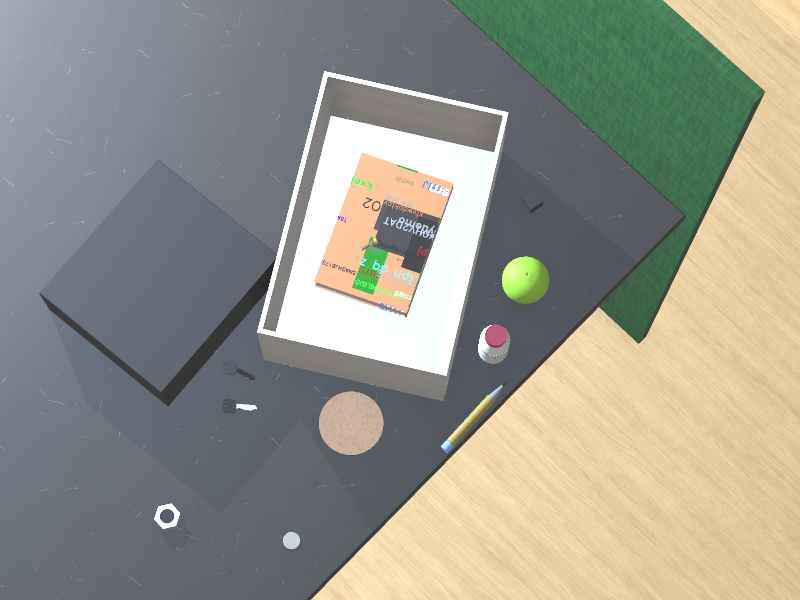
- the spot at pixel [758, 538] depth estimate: 397 cm.
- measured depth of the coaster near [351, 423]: 311 cm.
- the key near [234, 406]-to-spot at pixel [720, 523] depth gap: 85 cm.
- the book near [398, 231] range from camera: 315 cm.
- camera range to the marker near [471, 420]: 311 cm.
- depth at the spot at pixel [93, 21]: 326 cm.
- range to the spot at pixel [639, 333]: 399 cm.
